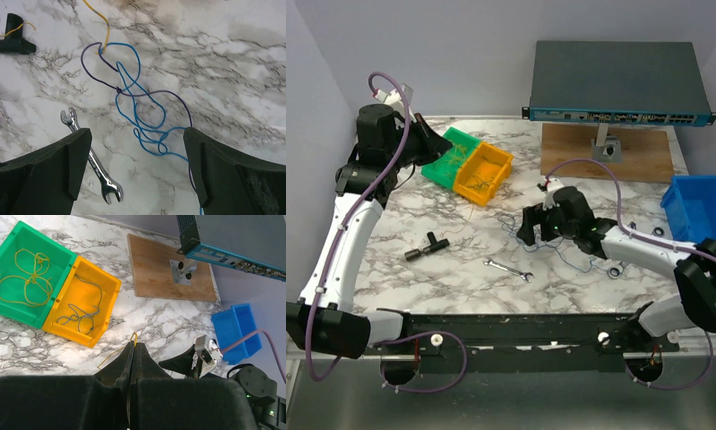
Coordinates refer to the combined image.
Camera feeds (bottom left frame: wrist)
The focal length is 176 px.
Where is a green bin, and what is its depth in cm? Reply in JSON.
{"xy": [57, 248], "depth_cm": 38.0}
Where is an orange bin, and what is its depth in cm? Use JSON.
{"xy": [109, 282], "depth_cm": 45.1}
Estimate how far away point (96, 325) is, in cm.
44.3
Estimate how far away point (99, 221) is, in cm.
54.9
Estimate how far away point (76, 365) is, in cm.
42.2
